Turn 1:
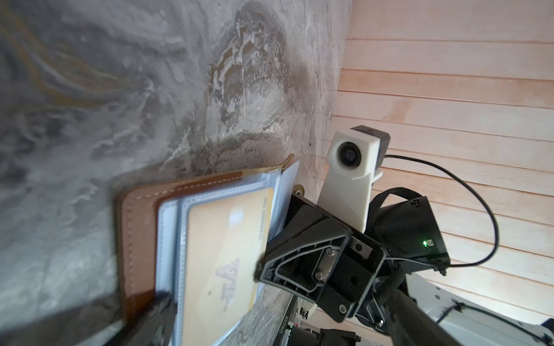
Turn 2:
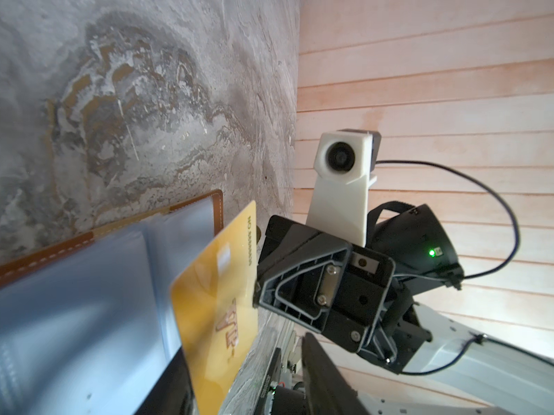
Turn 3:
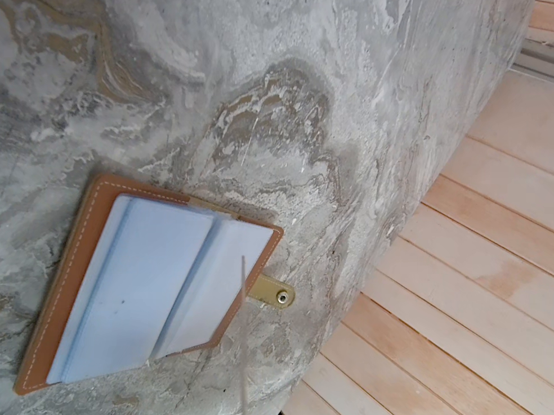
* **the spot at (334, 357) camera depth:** 71.9 cm
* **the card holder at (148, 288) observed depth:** 18.5 cm
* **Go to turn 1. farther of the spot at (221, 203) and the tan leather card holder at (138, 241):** the spot at (221, 203)
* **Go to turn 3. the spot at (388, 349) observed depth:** 68.6 cm
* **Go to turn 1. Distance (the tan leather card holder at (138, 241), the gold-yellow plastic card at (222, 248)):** 4.2 cm
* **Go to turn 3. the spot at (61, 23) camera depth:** 11.8 cm
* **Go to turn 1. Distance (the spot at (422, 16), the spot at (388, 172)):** 37.6 cm
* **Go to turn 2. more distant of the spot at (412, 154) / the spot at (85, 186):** the spot at (412, 154)
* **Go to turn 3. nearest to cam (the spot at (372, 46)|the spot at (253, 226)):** the spot at (253, 226)
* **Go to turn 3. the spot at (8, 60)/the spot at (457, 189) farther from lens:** the spot at (457, 189)
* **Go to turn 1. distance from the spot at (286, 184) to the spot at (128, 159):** 11.1 cm
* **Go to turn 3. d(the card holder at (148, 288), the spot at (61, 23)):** 11.3 cm
